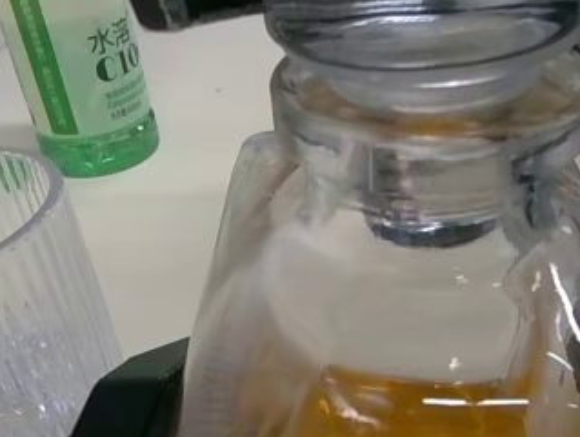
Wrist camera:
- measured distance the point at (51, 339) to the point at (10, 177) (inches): 2.0
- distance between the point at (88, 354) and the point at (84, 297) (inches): 0.6
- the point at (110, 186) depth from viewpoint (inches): 14.7
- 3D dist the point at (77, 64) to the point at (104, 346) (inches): 7.9
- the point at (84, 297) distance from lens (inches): 7.2
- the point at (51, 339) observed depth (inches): 6.8
